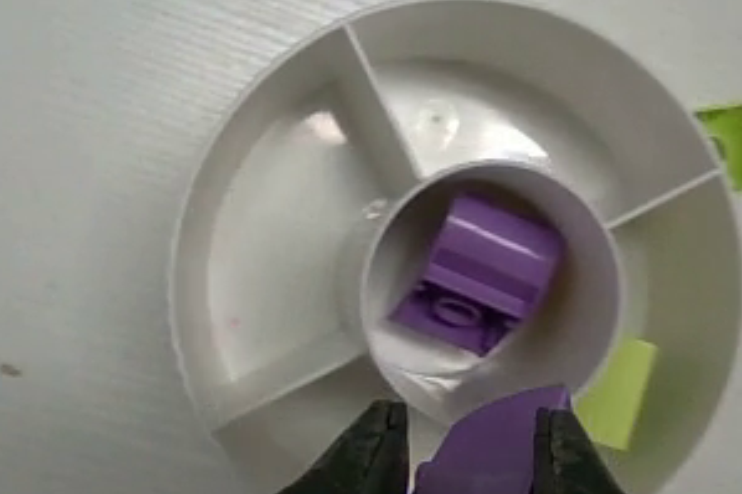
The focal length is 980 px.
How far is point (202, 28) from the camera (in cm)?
31.7
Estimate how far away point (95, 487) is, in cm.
31.8
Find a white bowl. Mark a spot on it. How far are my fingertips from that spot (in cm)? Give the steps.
Where the fingertips would meet: pixel (474, 427), depth ≈ 14.9 cm
White bowl: pixel (425, 98), depth ≈ 31.2 cm
Forward = object depth - fingertip depth = 31.2 - 14.9 = 16.3 cm
Right of the fingertips ≈ -2.2 cm
Down from the fingertips ≈ -8.7 cm
Straight-line distance = √(forward² + right² + down²) = √(16.3² + (-2.2)² + (-8.7)²) = 18.6 cm
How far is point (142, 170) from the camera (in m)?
0.315
